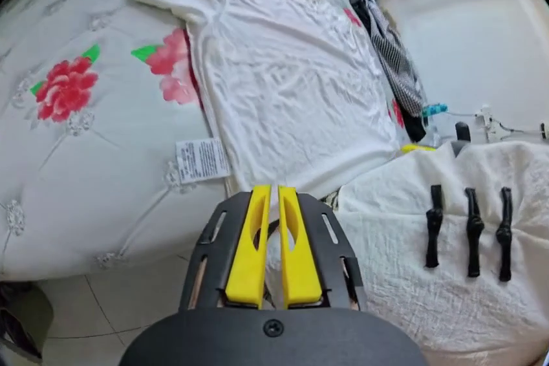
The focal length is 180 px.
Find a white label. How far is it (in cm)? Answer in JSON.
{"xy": [202, 160], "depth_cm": 17.0}
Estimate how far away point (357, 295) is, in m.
0.060
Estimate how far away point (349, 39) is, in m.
0.404
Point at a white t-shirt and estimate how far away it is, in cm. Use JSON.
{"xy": [288, 65], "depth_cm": 25.4}
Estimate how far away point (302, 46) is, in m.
0.275
